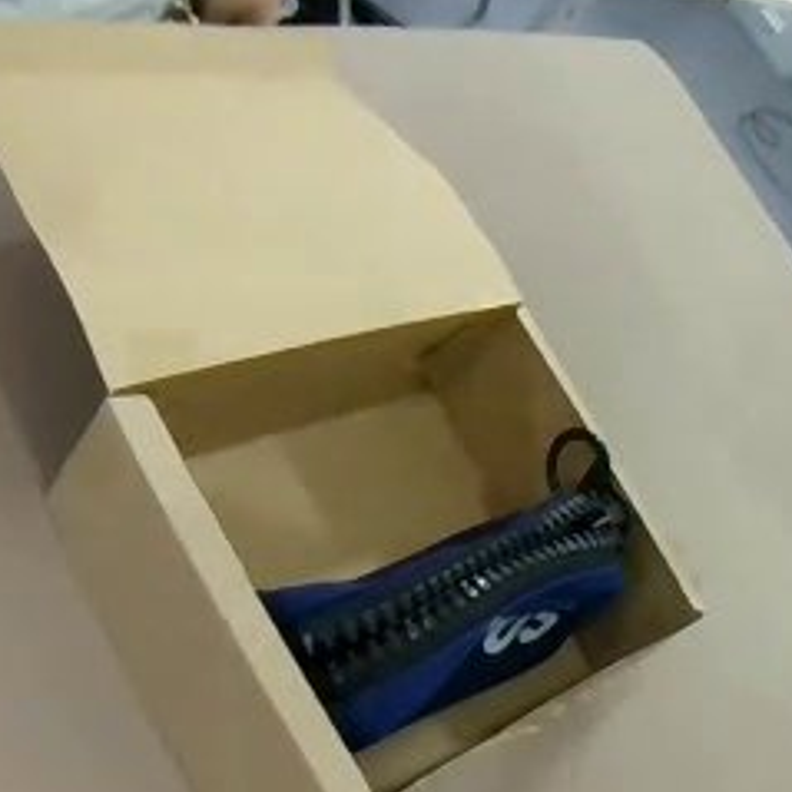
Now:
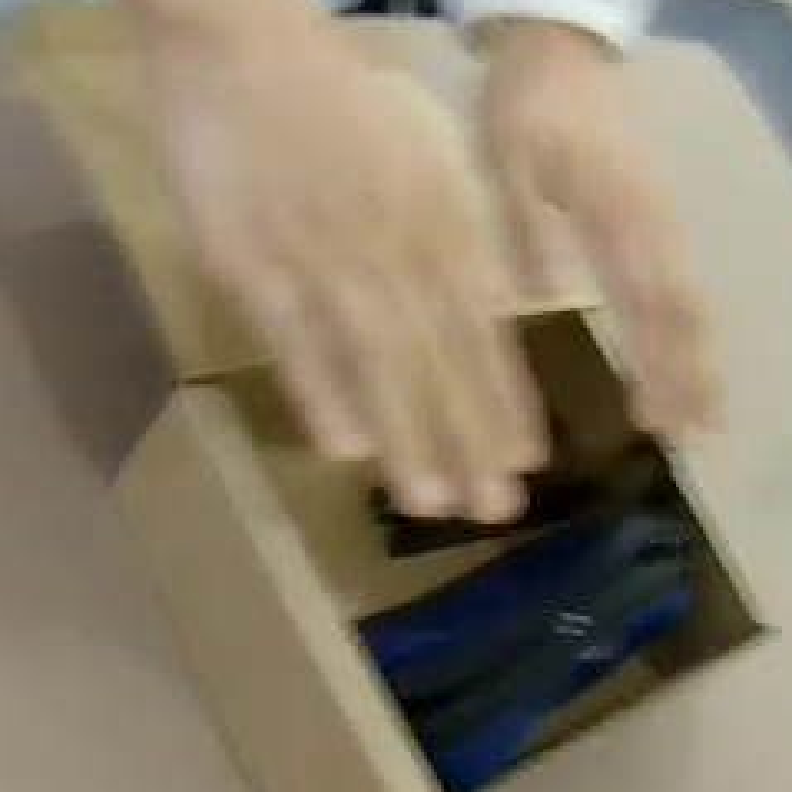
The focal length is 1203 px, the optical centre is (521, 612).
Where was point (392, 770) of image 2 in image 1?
[327, 768]
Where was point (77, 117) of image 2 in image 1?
[4, 135]
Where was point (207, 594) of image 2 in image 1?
[142, 600]
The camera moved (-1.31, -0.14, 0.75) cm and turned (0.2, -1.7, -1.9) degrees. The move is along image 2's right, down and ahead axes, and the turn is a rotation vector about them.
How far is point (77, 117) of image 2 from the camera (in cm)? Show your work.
In image 1: (4, 135)
Lens distortion: too large to triangulate
Estimated depth: about 43.4 cm
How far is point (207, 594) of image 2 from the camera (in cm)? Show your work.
In image 1: (142, 600)
Lens distortion: too large to triangulate
Estimated depth: about 44.3 cm
